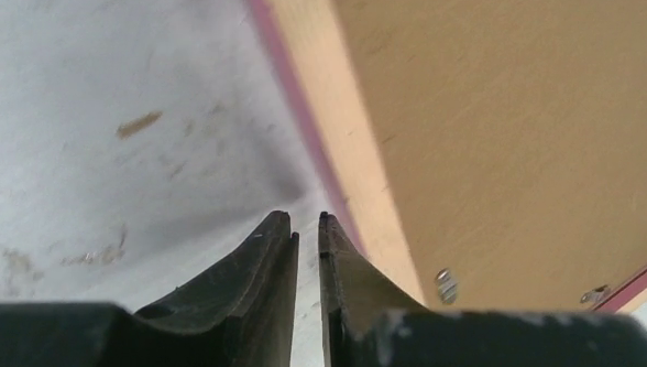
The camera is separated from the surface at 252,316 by 0.077 m.
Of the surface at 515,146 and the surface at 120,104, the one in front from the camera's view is the surface at 120,104.
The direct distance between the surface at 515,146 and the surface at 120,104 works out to 0.146 m.
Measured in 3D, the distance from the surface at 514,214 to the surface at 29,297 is 0.185 m.
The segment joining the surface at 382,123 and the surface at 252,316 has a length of 0.092 m.
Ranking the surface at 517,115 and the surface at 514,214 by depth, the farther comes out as the surface at 514,214.
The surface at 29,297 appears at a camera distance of 0.137 m.
